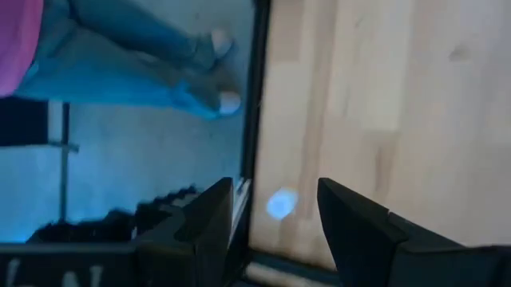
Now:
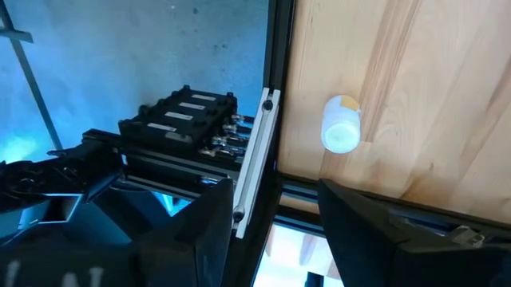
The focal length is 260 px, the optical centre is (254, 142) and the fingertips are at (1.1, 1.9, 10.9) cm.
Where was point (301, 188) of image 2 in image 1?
[266, 258]
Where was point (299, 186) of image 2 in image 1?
[265, 257]
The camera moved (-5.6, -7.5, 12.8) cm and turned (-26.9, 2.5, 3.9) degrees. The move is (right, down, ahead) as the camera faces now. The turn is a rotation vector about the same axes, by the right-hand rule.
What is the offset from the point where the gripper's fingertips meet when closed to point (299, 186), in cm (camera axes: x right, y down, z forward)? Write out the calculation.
Match in image 1: (265, 257)
Lens distortion: small
Corrected for the turn = (265, 257) rotated by (26.9, -2.5, -3.9) degrees = (256, 128)
Parallax in y = 128 - 186 = -58 px
Pixels from centre = 128 - 142 = -14 px
Depth = (focal length × move down - pixels from centre × move ahead) / parallax = (260 × (-7.5) - (-14) × 12.8) / (-58) = (-1950 - (-179.2)) / (-58) = -1770.8 / (-58) = 30.5 cm
Right of the camera = (x - centre x) × depth / focal length = (299 - 254) × 30.5 / 260 = 5.3 cm
Down from the camera = (y - centre y) × depth / focal length = (186 - 142) × 30.5 / 260 = 5.2 cm
Offset = (right, down, depth) - fingertips = (5.3, 5.2, 30.5) - (1.1, 1.9, 10.9) = (4.2, 3.3, 19.6) cm
Between the fingers? no
